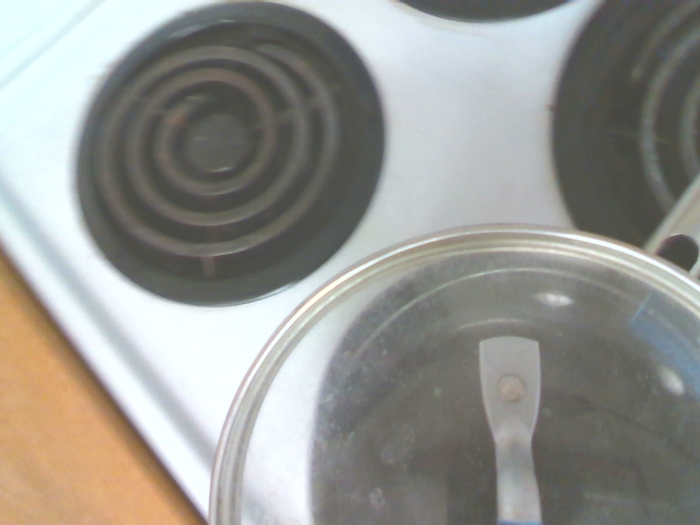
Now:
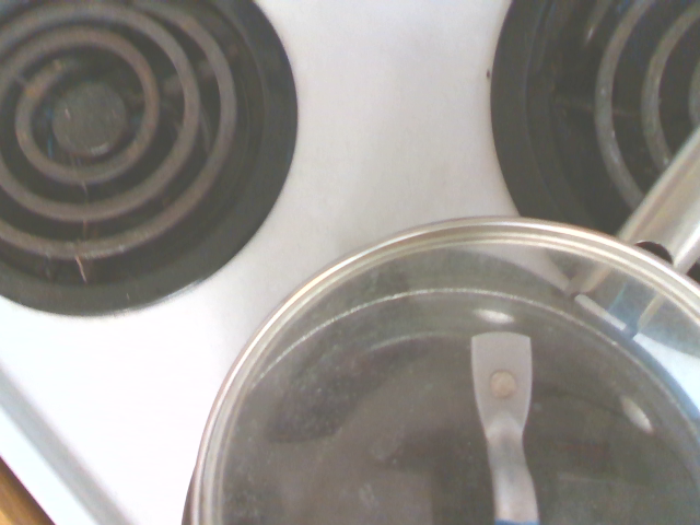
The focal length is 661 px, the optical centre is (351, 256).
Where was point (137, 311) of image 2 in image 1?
[250, 302]
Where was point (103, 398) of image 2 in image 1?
[223, 372]
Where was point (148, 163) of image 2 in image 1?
[263, 179]
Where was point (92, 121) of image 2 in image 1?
[218, 145]
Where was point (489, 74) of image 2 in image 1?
[551, 108]
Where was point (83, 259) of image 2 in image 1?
[207, 258]
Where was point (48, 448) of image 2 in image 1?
[178, 412]
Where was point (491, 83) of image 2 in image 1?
[553, 115]
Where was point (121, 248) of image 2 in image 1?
[240, 249]
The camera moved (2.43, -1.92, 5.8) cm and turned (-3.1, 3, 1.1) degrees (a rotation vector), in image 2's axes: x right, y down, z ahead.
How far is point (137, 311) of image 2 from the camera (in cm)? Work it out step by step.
Same point in image 1: (250, 302)
Lens distortion: small
Without the rotation = (250, 302) rotated by (3.1, -3, -1.1) degrees = (215, 269)
Disparity in x = 215 - 137 = 78 px
Pixels from centre = 215 - 351 = -136 px
Depth = (focal length · move right - pixels from centre · move ahead) / disparity = (661 · 2.43 - (-136) · 5.8) / 78 = (1606.23 - (-788.8)) / 78 = 2395.03 / 78 = 30.7 cm
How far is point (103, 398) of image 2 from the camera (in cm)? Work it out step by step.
Same point in image 1: (223, 372)
Lens distortion: small
Without the rotation = (223, 372) rotated by (3.1, -3, -1.1) degrees = (190, 339)
Disparity in x = 190 - 103 = 87 px
Pixels from centre = 190 - 351 = -161 px
Depth = (focal length · move right - pixels from centre · move ahead) / disparity = (661 · 2.43 - (-161) · 5.8) / 87 = (1606.23 - (-933.8)) / 87 = 2540.03 / 87 = 29.2 cm
